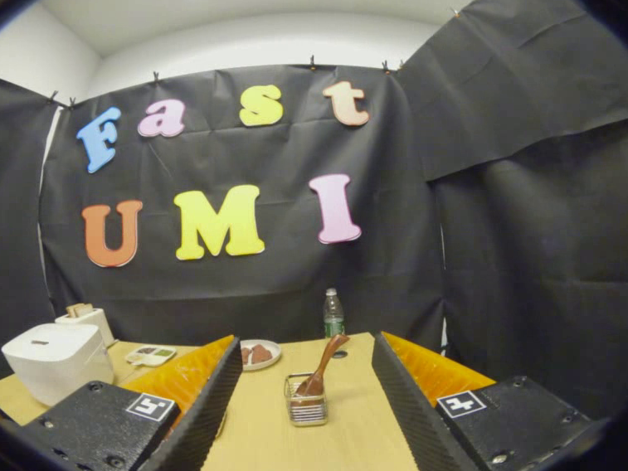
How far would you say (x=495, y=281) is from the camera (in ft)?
2.52

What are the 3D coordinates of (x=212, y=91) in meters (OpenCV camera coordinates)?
(-0.490, -0.806, 1.065)

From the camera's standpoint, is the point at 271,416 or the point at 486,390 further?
the point at 271,416

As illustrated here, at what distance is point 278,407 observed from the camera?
457mm

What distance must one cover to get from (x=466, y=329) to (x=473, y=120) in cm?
92.9

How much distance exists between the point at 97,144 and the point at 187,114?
47.1 cm

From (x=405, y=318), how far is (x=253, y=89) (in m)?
1.40

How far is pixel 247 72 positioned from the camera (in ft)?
3.64

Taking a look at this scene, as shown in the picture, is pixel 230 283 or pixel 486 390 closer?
pixel 486 390

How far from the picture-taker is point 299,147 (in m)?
1.10

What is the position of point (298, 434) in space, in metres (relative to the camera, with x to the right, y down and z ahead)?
(-0.024, 0.411, 0.356)

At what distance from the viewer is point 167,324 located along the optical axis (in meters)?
0.91

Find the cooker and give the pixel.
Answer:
(56, 358)

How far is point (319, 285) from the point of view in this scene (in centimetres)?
101.3

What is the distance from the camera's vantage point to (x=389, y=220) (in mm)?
1073

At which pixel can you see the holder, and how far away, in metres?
(306, 410), 0.372 metres

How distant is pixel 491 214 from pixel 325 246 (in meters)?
0.64

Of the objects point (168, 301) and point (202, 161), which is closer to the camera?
point (168, 301)

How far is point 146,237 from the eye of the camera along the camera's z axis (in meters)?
0.93
